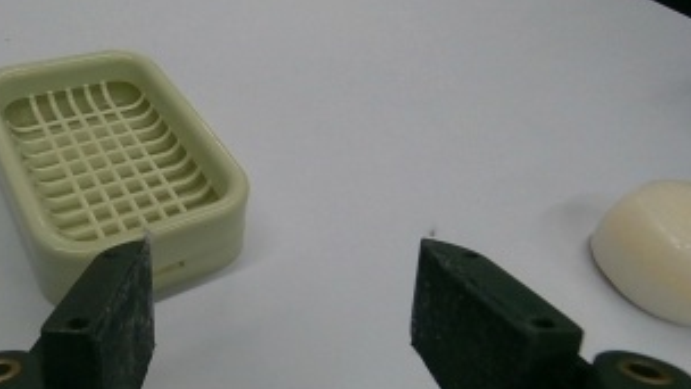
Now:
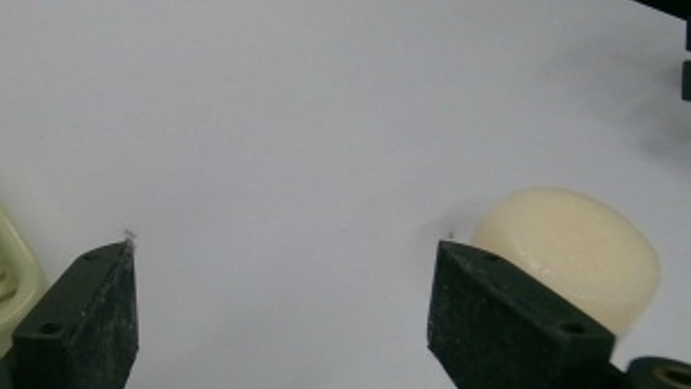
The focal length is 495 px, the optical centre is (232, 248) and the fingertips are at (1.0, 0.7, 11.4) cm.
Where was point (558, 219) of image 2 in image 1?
out of view
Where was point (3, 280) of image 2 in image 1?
[203, 187]
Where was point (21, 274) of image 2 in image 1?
[228, 181]
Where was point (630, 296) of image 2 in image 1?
out of view
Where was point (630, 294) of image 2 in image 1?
out of view
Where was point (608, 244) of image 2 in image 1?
out of view
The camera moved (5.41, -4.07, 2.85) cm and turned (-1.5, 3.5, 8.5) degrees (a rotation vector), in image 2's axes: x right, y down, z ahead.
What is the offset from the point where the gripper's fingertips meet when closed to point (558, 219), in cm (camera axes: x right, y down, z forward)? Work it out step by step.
Match in image 1: out of view, so can't triangulate
Depth ≈ 19.6 cm
Right of the camera = (x − centre x) × depth / focal length = (558 − 232) × 19.6 / 495 = 12.9 cm
Down from the camera = (y − centre y) × depth / focal length = (219 − 248) × 19.6 / 495 = -1.1 cm
Offset = (right, down, depth) − fingertips = (12.9, -1.1, 19.6) − (1.0, 0.7, 11.4) = (11.9, -1.8, 8.2) cm
Between the fingers? no
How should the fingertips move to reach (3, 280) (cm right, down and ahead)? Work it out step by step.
Match in image 1: (203, 187)
Lens distortion: small
Corrected for the turn = (203, 187) rotated by (1.5, -3.5, -8.5) degrees = (163, 181)
Shift in x = 163 − 3 = 160 px
Pixels from centre = 163 − 232 = -69 px
Depth = (focal length × move right − pixels from centre × move ahead) / shift = (495 × 5.41 − (-69) × 2.85) / 160 = (2677.95 − (-196.65)) / 160 = 2874.6 / 160 = 18.0 cm
Right of the camera = (x − centre x) × depth / focal length = (3 − 232) × 18.0 / 495 = -8.3 cm
Down from the camera = (y − centre y) × depth / focal length = (280 − 248) × 18.0 / 495 = 1.2 cm
Offset = (right, down, depth) − fingertips = (-8.3, 1.2, 18.0) − (1.0, 0.7, 11.4) = (-9.3, 0.5, 6.6) cm
Between the fingers? no
